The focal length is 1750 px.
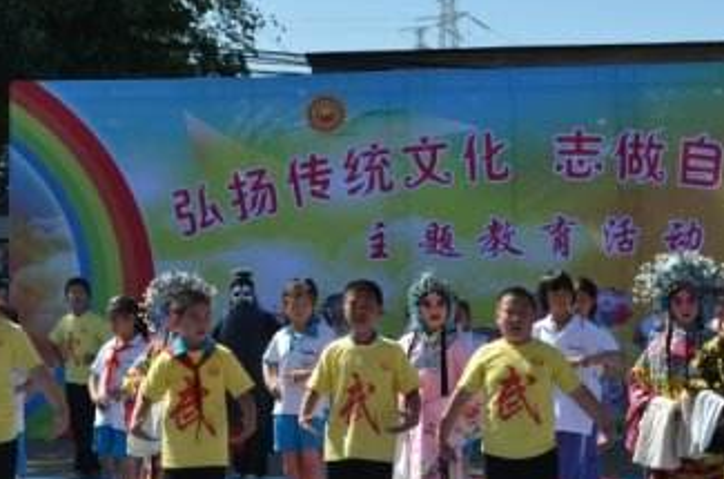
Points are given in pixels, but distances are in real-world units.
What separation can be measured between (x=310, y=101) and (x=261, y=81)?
49 centimetres

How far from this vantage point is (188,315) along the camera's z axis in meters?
8.94

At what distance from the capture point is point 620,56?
2472 centimetres

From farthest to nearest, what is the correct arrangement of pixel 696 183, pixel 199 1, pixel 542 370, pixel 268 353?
pixel 199 1 > pixel 696 183 > pixel 268 353 > pixel 542 370

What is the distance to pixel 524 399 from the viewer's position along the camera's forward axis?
28.5 ft

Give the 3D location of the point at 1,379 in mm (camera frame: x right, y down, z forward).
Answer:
(-1842, 720, 8853)

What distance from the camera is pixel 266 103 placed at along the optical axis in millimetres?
16190

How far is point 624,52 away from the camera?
2469 cm

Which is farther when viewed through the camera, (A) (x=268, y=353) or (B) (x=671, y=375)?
(A) (x=268, y=353)

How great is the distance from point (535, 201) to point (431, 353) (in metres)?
6.37

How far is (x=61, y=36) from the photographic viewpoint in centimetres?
1902

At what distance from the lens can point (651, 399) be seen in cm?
955

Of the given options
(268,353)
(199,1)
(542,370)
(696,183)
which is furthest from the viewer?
(199,1)

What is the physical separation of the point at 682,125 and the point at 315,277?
3606 millimetres

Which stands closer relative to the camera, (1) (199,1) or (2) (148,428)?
(2) (148,428)

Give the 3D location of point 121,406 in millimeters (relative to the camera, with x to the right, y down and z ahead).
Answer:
(-1610, 1120, 11666)

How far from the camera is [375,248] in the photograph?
1620 cm

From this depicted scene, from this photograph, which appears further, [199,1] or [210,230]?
[199,1]

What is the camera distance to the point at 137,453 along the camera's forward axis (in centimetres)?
1043

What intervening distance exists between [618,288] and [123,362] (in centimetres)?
601

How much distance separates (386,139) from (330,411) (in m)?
7.51

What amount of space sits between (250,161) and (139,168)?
105cm

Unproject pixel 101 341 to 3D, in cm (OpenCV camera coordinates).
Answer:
(-208, 82, 1391)
